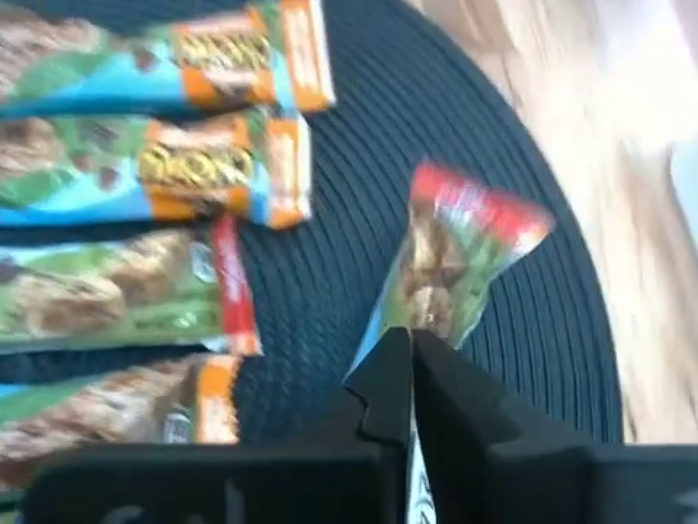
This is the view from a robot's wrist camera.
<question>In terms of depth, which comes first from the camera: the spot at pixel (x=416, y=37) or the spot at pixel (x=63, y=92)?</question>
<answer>spot at pixel (x=63, y=92)</answer>
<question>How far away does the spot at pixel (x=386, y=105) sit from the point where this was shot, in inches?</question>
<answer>7.4</answer>
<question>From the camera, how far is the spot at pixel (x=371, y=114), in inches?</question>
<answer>7.3</answer>
